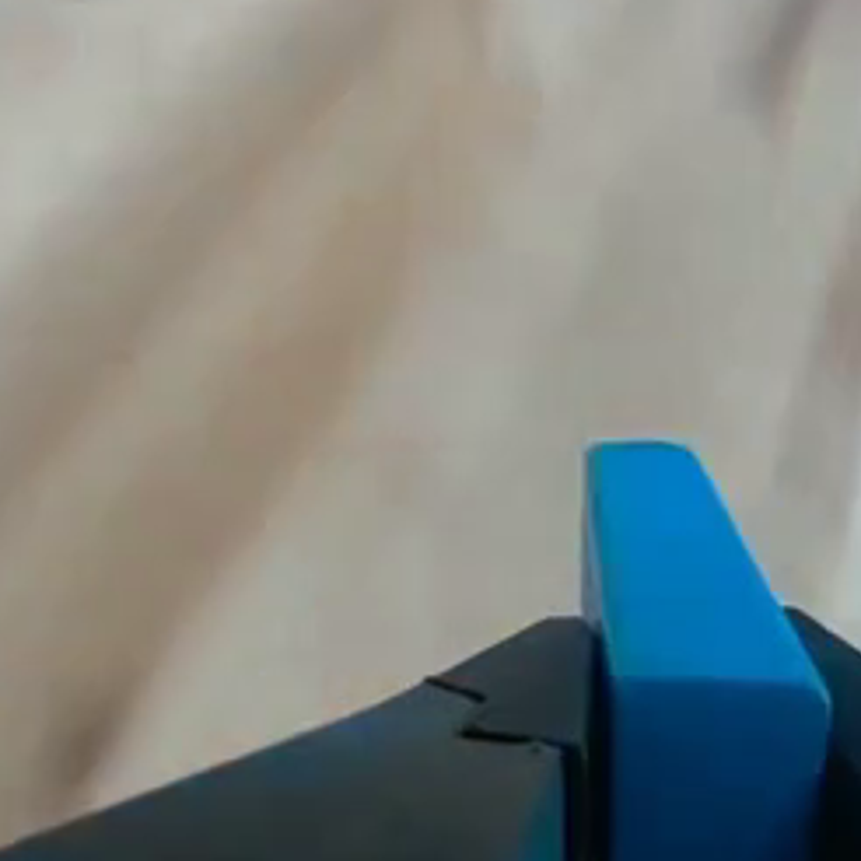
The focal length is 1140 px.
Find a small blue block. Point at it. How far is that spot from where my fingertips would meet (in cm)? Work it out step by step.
Where the fingertips would meet: pixel (662, 676), depth ≈ 11.0 cm
Small blue block: pixel (722, 712), depth ≈ 7.8 cm
Ahead = object depth - fingertip depth = 7.8 - 11.0 = -3.2 cm
Right of the fingertips ≈ 0.1 cm
Down from the fingertips ≈ -0.3 cm
Straight-line distance = √(ahead² + right² + down²) = √((-3.2)² + 0.1² + (-0.3)²) = 3.2 cm
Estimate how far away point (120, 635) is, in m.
0.254
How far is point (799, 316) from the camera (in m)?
0.444
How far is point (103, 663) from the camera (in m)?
0.250
